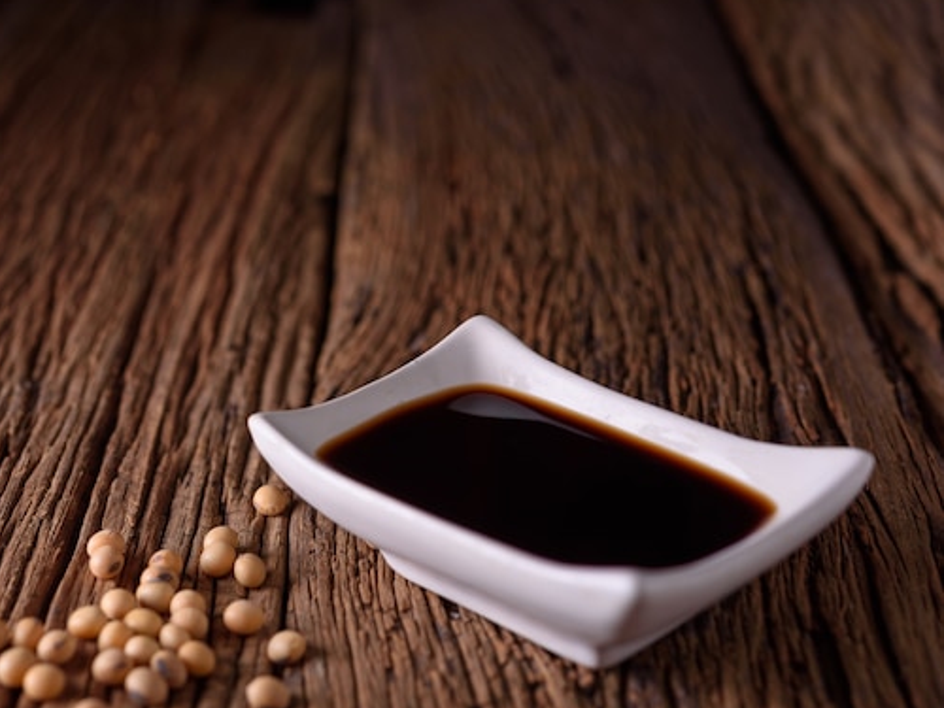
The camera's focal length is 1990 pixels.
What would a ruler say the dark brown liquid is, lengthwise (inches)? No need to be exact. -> 3
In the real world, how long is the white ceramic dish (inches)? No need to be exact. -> 4
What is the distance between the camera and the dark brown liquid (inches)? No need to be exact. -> 14
